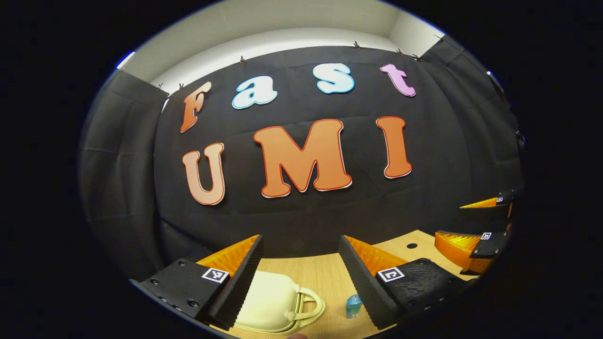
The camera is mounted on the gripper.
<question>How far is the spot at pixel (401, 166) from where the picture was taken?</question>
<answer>23.7 inches.</answer>
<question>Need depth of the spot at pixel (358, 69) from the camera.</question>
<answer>24.0 inches.</answer>
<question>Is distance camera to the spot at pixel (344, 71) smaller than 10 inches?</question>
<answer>No.</answer>
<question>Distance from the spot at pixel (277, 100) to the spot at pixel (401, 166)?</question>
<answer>27.1 inches.</answer>
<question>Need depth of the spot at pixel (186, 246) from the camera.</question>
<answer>25.9 inches.</answer>
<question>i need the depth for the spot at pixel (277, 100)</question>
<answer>24.9 inches.</answer>
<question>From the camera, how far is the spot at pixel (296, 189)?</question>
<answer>25.6 inches.</answer>
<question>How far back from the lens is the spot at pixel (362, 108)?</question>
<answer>24.1 inches.</answer>
